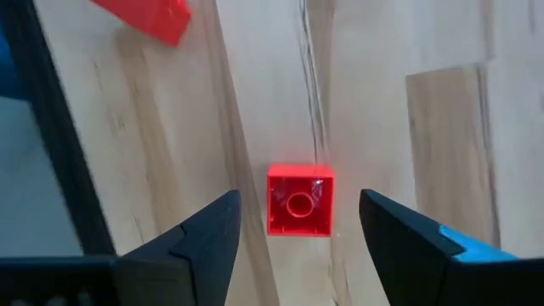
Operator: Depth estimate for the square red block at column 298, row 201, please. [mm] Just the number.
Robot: 136
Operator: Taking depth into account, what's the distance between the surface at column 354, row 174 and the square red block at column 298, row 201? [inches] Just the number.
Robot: 1.5
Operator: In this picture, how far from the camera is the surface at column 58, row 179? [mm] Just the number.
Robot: 160
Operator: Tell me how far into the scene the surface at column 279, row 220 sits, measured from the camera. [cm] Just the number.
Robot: 13.8
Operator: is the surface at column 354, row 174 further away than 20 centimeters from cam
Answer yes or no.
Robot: No
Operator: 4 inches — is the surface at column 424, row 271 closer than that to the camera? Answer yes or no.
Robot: Yes
